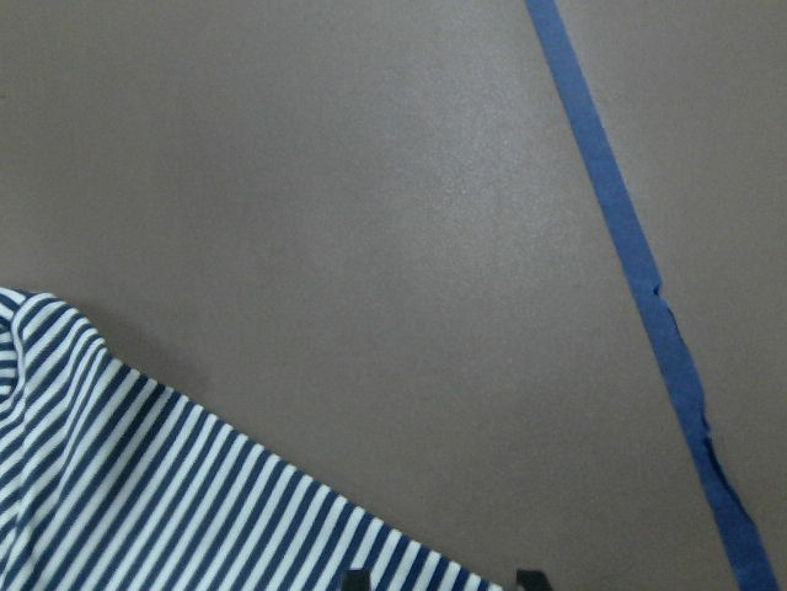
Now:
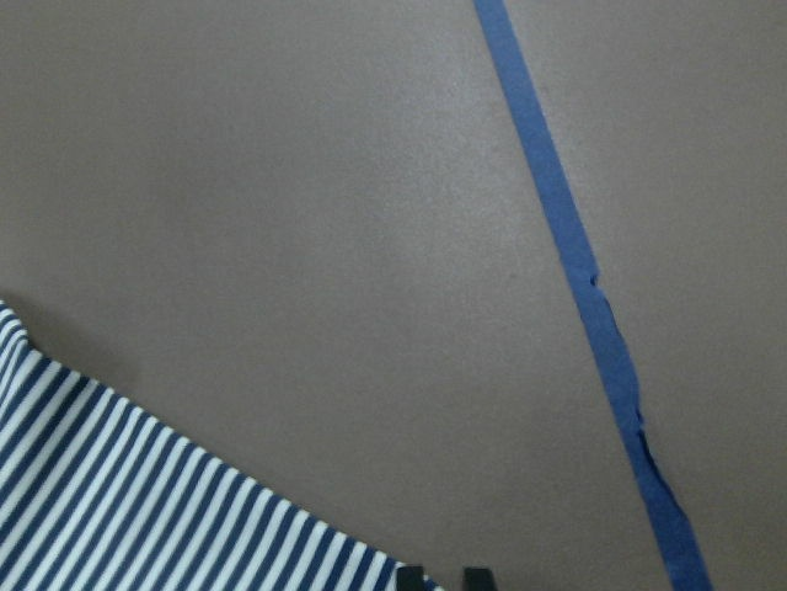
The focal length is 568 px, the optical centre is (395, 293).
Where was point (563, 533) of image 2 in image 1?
[632, 538]
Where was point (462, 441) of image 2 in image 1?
[530, 448]
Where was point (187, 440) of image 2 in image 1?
[262, 447]
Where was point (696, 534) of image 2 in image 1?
[763, 540]
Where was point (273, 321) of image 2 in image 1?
[341, 331]
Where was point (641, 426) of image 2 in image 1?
[707, 434]
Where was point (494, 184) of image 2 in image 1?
[556, 195]
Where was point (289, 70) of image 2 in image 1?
[349, 84]
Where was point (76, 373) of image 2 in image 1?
[153, 381]
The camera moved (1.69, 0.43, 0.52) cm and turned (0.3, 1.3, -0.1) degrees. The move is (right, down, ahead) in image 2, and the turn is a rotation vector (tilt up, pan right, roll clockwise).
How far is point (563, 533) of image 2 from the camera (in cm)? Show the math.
Same point in image 1: (632, 538)
Lens distortion: small
Corrected for the turn = (632, 538) rotated by (-0.3, -1.3, 0.1) degrees = (617, 540)
Shift in x = 617 − 563 = 54 px
Pixels from centre = 617 − 395 = 222 px
Depth = (focal length × move right − pixels from centre × move ahead) / shift = (568 × 1.69 − 222 × 0.52) / 54 = (959.92 − 115.44) / 54 = 844.48 / 54 = 15.6 cm
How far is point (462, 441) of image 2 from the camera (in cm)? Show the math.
Same point in image 1: (530, 448)
Lens distortion: small
Corrected for the turn = (530, 448) rotated by (-0.3, -1.3, 0.1) degrees = (516, 451)
Shift in x = 516 − 462 = 54 px
Pixels from centre = 516 − 395 = 121 px
Depth = (focal length × move right − pixels from centre × move ahead) / shift = (568 × 1.69 − 121 × 0.52) / 54 = (959.92 − 62.92) / 54 = 897 / 54 = 16.6 cm
